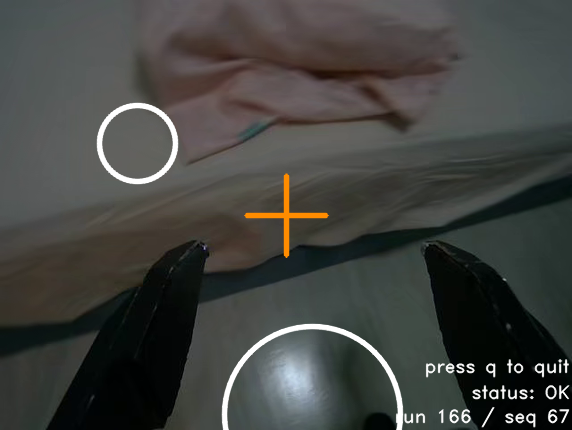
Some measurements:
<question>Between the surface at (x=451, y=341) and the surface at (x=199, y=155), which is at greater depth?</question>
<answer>The surface at (x=199, y=155).</answer>
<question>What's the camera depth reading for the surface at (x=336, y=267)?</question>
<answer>About 85.5 centimeters.</answer>
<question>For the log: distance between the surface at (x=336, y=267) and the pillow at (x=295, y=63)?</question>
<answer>About 51.0 centimeters.</answer>
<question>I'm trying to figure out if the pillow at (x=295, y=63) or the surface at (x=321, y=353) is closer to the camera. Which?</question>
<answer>The pillow at (x=295, y=63).</answer>
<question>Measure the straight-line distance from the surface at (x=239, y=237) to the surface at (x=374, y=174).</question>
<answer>About 21.7 centimeters.</answer>
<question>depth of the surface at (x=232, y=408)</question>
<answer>About 70.4 centimeters.</answer>
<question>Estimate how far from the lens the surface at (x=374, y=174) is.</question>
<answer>About 52.1 centimeters.</answer>
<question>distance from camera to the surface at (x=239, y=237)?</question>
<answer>About 54.3 centimeters.</answer>
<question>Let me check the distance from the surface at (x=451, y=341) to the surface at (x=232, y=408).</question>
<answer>About 71.5 centimeters.</answer>
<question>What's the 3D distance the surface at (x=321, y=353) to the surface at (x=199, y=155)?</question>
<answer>About 52.8 centimeters.</answer>
